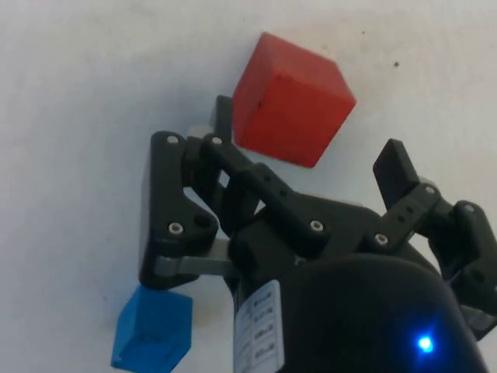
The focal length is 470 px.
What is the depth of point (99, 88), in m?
0.284
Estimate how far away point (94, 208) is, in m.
0.342
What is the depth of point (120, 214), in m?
0.348
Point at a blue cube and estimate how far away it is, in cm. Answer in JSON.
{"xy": [153, 329], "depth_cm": 37.3}
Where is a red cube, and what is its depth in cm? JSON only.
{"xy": [291, 100], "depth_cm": 24.2}
